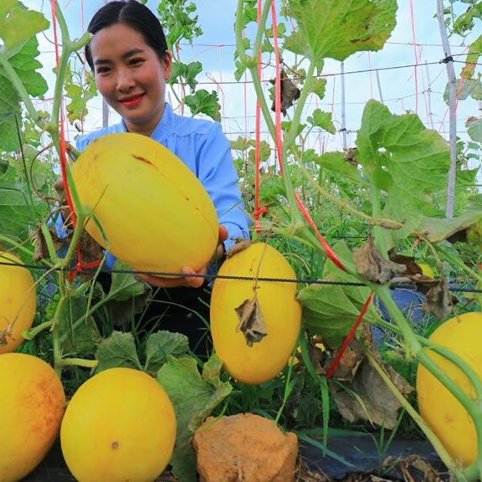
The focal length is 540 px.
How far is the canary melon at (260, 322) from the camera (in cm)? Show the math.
Edges: (255, 242), (255, 384)
Actual size ≈ 22.9 cm
Size in the image = 384 - 242 = 142 px
Distance = focal length * actual size / size in the image = 540 * 22.9 / 142 = 87.1 cm
